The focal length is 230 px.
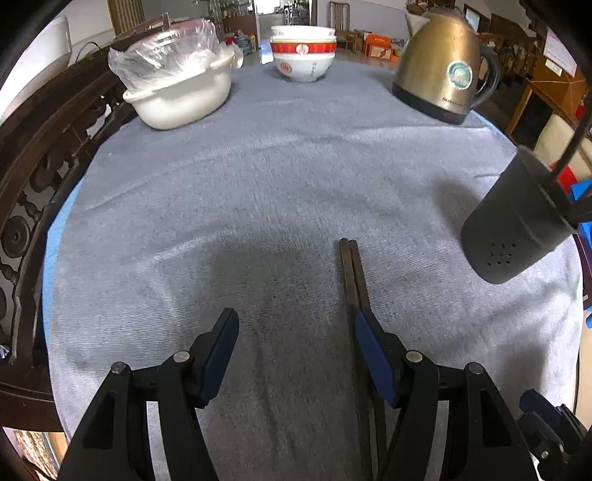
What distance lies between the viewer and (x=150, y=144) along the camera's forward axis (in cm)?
24.8

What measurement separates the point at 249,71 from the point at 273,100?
21.2cm

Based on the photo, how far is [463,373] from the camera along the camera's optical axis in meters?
0.060

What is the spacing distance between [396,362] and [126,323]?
18.2 centimetres

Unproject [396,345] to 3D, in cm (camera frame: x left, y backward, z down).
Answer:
(-4.1, -8.2, 3.8)

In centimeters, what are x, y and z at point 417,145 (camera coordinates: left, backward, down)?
(-15.2, -23.1, -13.6)

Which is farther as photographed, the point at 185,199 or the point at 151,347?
the point at 185,199

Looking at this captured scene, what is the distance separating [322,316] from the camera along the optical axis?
0.141 meters

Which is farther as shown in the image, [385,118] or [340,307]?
[385,118]

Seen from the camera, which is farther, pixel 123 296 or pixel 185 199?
pixel 185 199

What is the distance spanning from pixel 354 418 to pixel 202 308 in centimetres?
12.3

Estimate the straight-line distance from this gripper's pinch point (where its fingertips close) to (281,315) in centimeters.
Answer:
1.5

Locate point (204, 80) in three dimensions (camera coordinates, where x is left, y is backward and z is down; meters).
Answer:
(0.117, -0.212, -0.224)

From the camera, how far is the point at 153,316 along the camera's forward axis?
0.460 ft

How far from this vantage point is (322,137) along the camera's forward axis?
0.231 meters

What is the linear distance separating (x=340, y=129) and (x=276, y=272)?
19.5 centimetres

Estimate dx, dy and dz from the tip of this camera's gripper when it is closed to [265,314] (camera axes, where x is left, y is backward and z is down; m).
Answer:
(0.019, -0.012, 0.004)

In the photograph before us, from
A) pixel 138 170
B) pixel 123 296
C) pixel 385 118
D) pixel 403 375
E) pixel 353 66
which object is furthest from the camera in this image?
pixel 353 66

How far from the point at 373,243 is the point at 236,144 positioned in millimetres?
184

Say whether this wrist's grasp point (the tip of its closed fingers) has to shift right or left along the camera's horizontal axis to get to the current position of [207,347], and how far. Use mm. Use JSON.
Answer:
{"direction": "left", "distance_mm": 36}

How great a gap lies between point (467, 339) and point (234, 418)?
0.172 m

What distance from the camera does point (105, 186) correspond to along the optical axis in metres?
0.213

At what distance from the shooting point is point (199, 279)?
0.508ft

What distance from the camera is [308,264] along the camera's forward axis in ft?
0.523

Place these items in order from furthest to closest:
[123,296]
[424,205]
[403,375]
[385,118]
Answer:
[385,118]
[424,205]
[123,296]
[403,375]

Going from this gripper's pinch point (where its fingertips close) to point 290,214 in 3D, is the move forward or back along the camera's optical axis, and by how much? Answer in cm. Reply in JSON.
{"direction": "forward", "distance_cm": 4.9}

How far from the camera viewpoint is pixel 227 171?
208 millimetres
